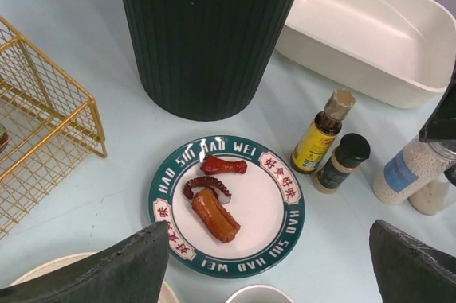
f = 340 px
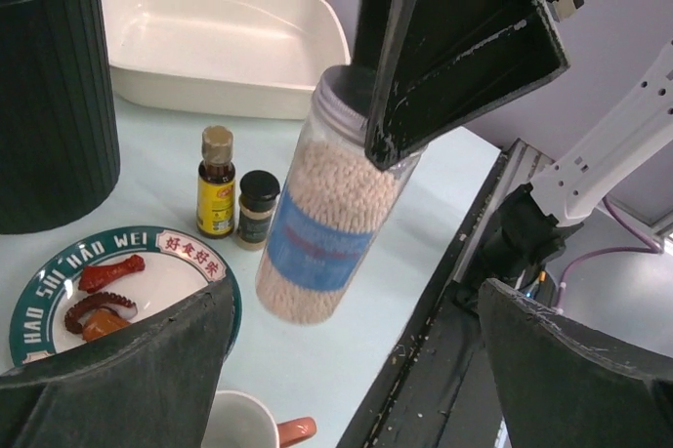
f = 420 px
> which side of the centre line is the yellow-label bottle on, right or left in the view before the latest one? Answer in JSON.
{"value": "right"}
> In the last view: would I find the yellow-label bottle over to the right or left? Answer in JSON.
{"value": "left"}
